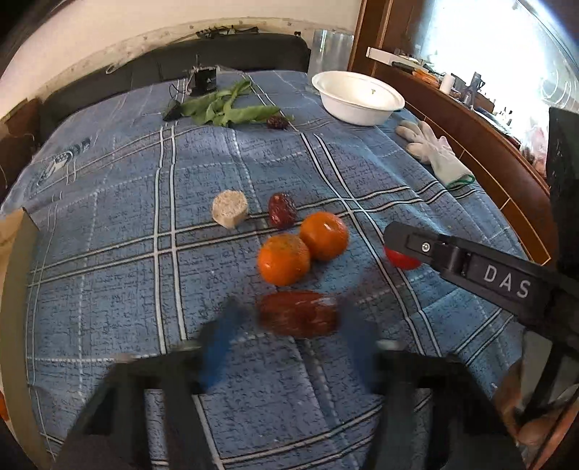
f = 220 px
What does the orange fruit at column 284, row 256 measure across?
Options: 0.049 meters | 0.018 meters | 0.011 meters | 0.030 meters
0.030 meters
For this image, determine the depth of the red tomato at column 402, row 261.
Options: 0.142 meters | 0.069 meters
0.142 meters
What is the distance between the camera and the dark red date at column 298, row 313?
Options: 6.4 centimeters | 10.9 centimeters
10.9 centimeters
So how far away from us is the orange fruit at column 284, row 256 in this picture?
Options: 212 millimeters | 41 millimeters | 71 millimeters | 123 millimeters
123 millimeters
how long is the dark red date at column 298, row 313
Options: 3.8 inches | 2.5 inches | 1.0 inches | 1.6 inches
1.6 inches
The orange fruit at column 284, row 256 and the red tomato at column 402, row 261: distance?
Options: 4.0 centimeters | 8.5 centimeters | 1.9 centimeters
8.5 centimeters
